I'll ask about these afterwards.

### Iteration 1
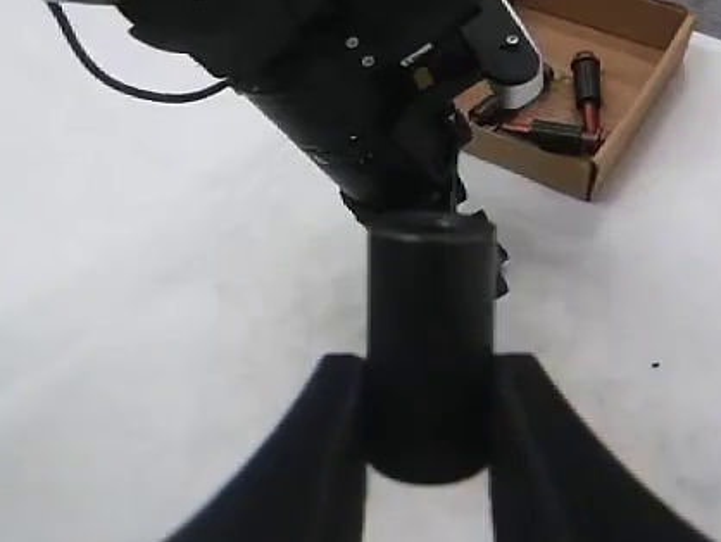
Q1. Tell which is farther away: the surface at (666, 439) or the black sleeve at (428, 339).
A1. The surface at (666, 439).


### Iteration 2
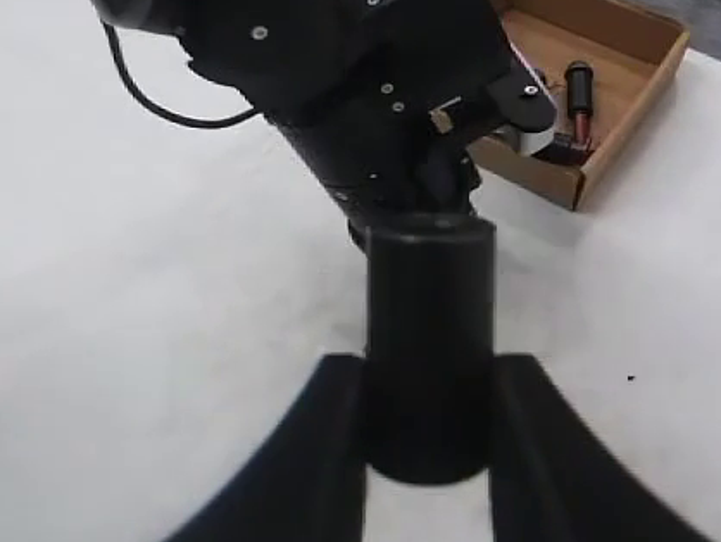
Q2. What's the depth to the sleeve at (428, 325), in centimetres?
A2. 11.3 centimetres.


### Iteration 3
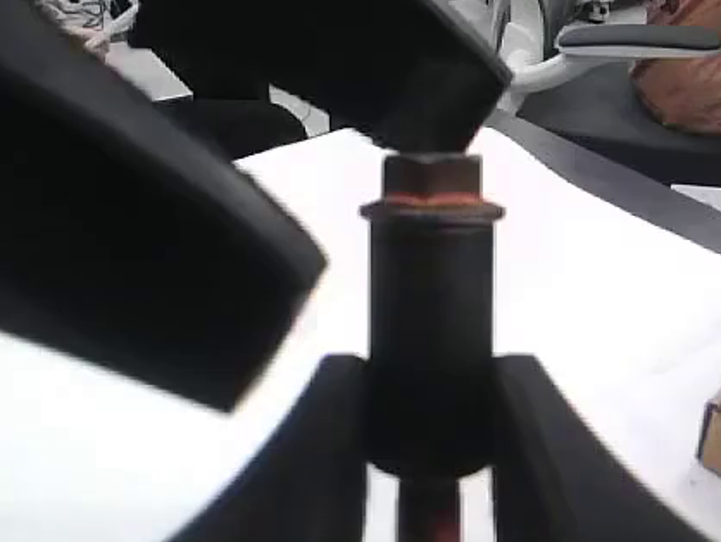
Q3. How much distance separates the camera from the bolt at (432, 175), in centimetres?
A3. 11.4 centimetres.

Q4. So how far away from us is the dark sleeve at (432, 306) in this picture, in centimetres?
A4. 11.3 centimetres.


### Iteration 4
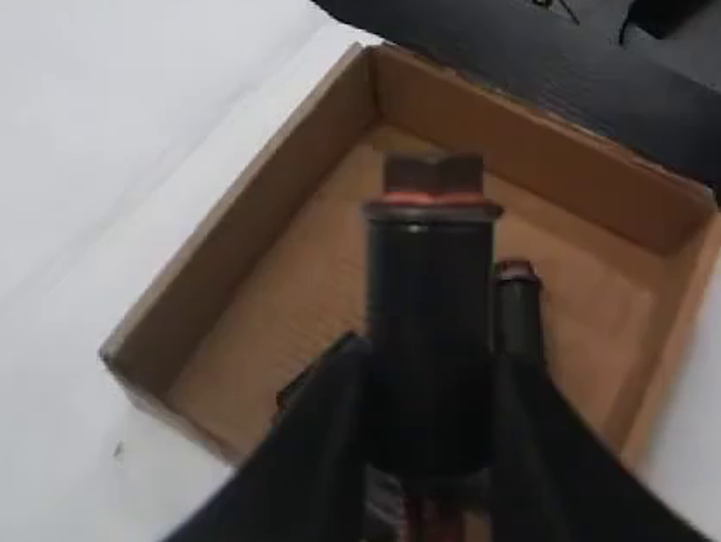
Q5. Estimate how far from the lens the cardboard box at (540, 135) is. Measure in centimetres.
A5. 31.5 centimetres.

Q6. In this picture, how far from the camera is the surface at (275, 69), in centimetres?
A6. 37.7 centimetres.


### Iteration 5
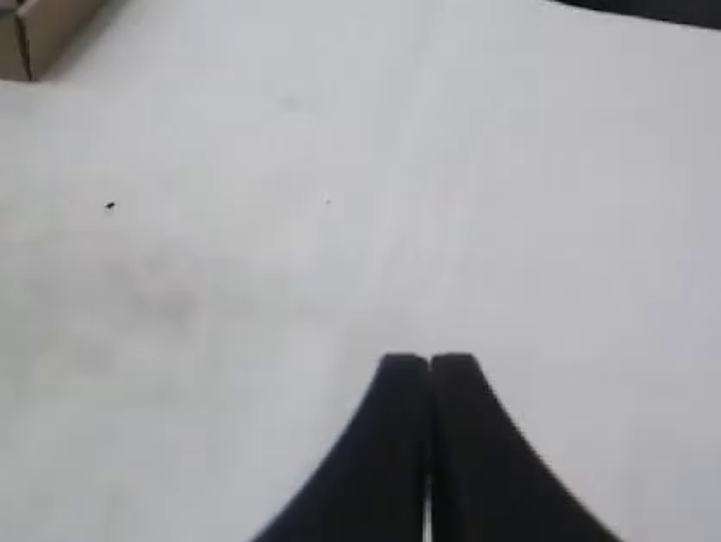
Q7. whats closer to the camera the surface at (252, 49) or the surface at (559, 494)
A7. The surface at (559, 494).


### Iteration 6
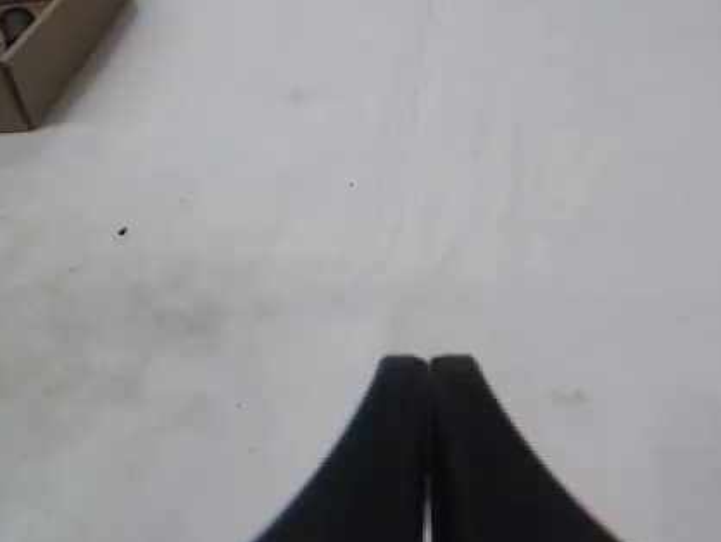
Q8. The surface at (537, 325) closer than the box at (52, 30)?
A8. Yes.

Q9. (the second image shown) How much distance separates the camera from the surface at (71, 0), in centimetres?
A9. 70.3 centimetres.

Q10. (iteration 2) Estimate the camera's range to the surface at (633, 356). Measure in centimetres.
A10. 48.0 centimetres.

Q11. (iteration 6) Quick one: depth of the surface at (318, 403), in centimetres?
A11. 28.5 centimetres.

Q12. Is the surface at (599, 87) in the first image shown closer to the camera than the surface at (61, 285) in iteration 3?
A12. No.

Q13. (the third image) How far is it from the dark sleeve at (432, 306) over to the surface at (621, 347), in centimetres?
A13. 45.2 centimetres.

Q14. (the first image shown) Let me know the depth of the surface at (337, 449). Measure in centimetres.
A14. 9.3 centimetres.

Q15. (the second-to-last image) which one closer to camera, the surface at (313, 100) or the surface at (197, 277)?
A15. The surface at (197, 277).

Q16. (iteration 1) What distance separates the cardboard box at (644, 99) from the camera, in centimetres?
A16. 51.9 centimetres.

